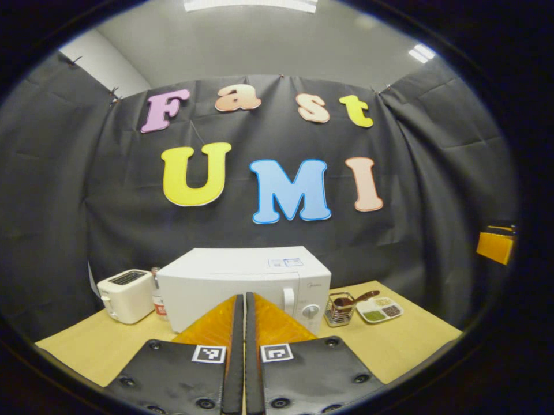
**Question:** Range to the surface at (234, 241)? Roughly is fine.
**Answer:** 31 in or so.

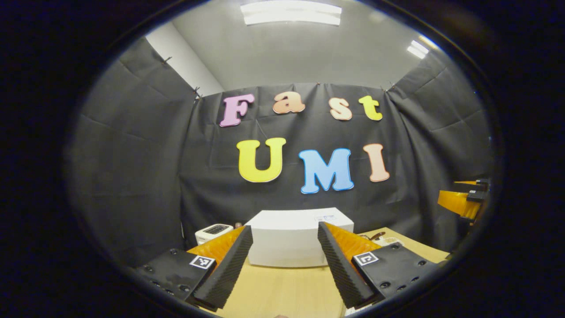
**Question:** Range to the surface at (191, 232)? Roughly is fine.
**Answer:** 33 in or so.

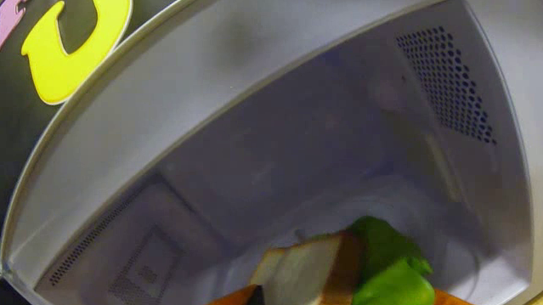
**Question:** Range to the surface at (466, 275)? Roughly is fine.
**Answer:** 5 in or so.

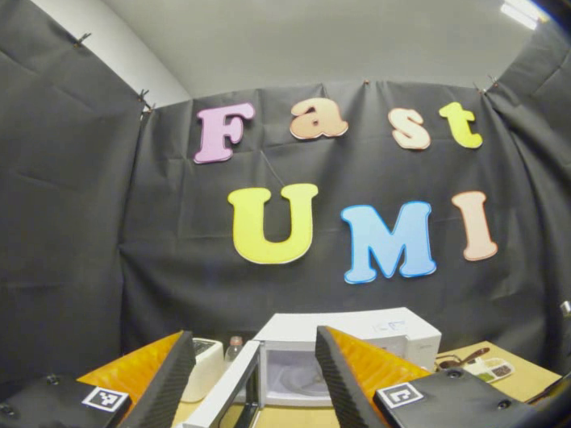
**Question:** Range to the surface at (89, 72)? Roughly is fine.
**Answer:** 30 in or so.

